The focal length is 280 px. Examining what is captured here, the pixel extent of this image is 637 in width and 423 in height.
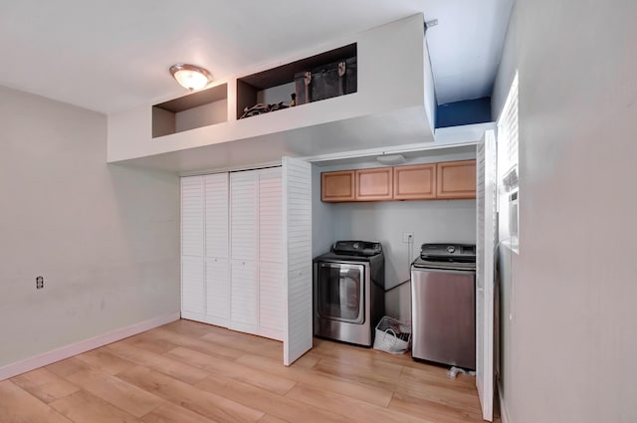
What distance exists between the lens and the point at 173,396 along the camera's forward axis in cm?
222

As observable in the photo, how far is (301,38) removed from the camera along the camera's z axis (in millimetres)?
1832

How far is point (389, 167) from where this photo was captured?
3.11 meters

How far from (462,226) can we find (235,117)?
259cm

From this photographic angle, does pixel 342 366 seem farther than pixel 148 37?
Yes

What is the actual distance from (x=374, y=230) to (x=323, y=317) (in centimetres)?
122

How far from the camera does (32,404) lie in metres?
2.14

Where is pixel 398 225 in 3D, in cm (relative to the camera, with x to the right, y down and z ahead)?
(98, 17, 340)

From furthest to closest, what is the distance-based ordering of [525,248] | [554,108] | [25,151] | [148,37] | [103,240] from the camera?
[103,240] → [25,151] → [148,37] → [525,248] → [554,108]

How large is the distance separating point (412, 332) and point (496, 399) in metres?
0.77

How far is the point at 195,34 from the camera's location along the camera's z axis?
1782 millimetres

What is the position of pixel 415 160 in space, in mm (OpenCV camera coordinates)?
(1090, -570, 3129)

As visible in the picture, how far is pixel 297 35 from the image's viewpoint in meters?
1.80

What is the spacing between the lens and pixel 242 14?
5.30 ft

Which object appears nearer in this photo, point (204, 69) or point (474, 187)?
point (204, 69)

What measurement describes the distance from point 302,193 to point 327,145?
0.64 meters

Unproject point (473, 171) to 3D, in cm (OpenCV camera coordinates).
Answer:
(152, -39, 273)

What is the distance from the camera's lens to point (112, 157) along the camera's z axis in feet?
10.3

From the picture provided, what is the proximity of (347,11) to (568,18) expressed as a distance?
1.12 metres

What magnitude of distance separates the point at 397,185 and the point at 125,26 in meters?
2.60

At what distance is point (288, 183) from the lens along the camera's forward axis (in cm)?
271

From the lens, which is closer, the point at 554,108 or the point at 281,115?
the point at 554,108

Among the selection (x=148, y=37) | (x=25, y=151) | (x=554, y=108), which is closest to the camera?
(x=554, y=108)
